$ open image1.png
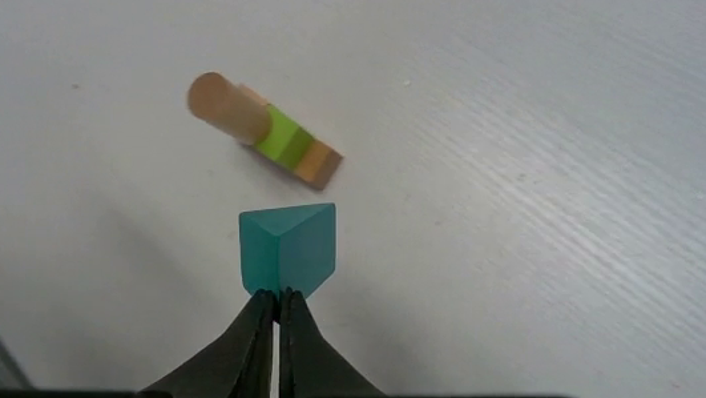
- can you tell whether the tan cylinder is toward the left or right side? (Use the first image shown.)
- left
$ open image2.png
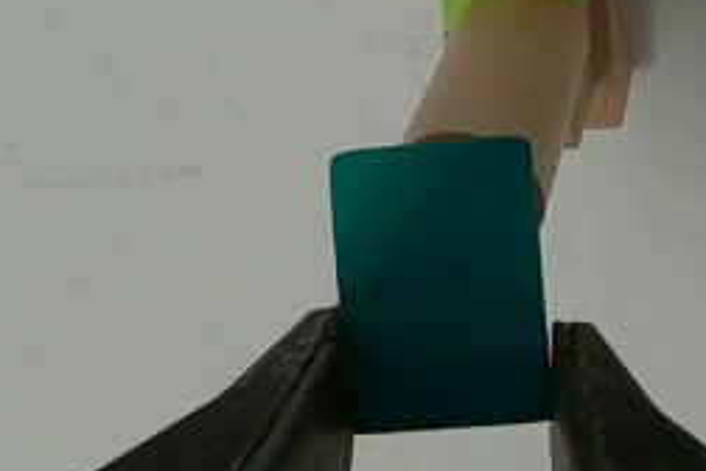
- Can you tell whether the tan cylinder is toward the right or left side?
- right
